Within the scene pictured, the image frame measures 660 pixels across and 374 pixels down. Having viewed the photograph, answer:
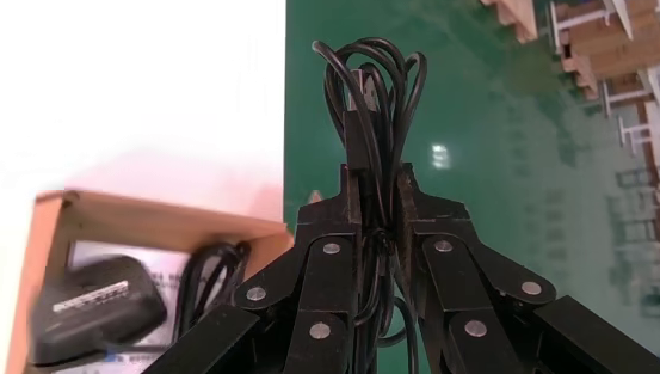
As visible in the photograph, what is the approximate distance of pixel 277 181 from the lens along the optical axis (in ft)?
1.75

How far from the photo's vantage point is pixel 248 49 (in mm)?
517

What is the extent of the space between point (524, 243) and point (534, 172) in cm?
52.1

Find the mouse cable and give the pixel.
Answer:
(371, 105)

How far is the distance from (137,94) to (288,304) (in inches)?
13.64

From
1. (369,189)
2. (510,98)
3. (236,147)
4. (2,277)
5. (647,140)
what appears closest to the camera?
(369,189)

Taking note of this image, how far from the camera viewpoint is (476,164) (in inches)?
99.23

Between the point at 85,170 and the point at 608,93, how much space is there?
5.12 meters

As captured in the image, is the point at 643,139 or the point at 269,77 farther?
the point at 643,139

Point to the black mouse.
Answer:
[94,304]

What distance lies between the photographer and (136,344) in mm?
368

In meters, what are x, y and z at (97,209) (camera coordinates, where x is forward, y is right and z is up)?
(0.339, -0.150, -0.014)

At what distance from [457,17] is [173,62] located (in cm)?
247.8

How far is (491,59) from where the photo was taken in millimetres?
2871

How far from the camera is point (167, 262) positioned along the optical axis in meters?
0.41

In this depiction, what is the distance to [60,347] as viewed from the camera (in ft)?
1.05

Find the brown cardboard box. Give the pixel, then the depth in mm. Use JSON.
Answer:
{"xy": [41, 243], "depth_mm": 326}

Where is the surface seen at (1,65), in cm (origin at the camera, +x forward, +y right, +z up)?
(33.0, -20.7, 7.7)

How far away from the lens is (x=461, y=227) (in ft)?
0.41

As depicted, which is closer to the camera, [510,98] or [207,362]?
[207,362]
